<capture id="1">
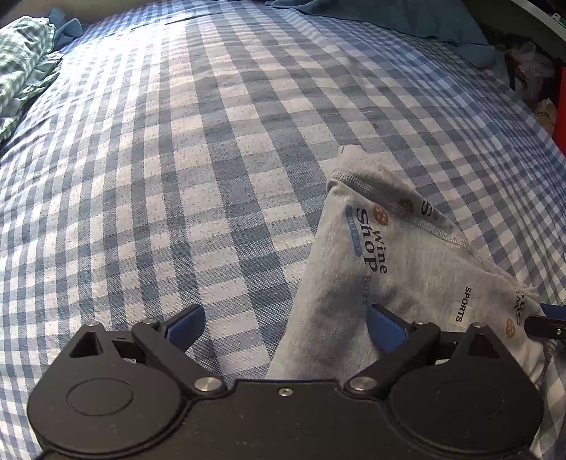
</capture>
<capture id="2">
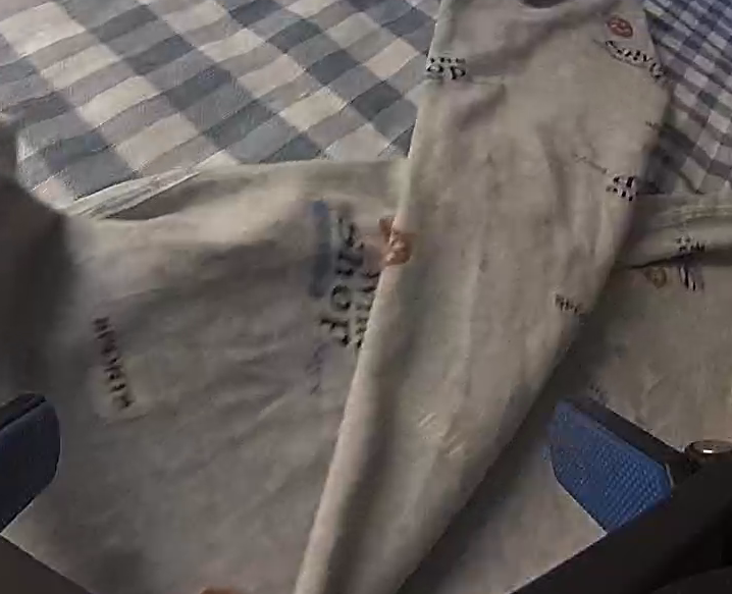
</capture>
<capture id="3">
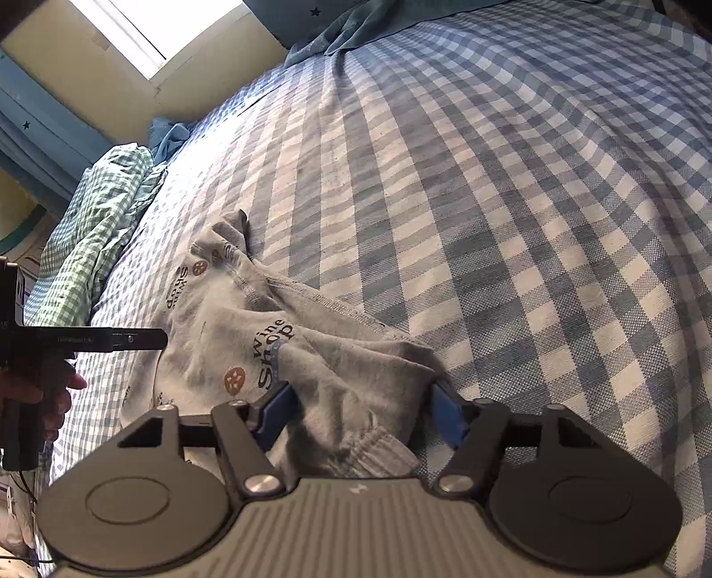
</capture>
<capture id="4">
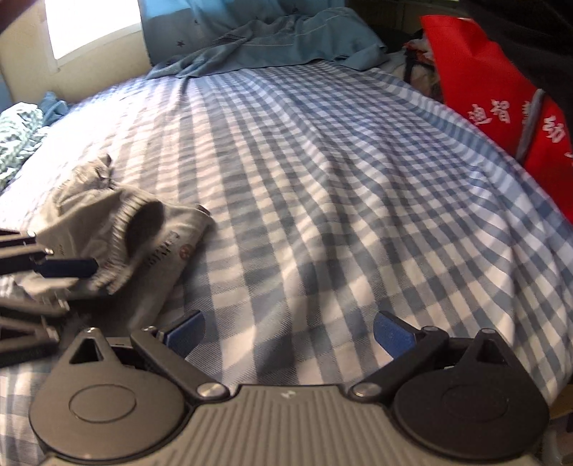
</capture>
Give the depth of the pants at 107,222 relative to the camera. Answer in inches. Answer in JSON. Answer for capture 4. {"answer_in": 7.8}
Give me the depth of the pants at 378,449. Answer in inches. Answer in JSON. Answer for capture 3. {"answer_in": 5.1}
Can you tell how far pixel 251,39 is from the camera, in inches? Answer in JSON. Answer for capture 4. {"answer_in": 32.4}
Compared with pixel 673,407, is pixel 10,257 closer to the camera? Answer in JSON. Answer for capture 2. {"answer": true}
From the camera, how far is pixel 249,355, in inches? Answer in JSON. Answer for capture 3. {"answer_in": 7.0}
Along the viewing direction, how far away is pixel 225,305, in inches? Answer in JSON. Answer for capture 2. {"answer_in": 8.5}
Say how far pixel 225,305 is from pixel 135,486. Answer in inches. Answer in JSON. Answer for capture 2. {"answer_in": 2.3}
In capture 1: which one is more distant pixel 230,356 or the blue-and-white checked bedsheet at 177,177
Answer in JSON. {"answer": "blue-and-white checked bedsheet at 177,177"}
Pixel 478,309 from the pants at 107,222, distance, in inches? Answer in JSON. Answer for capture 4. {"answer_in": 13.7}
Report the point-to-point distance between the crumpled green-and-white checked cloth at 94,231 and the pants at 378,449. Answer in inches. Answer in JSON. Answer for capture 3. {"answer_in": 31.4}
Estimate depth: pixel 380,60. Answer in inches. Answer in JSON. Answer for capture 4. {"answer_in": 25.9}
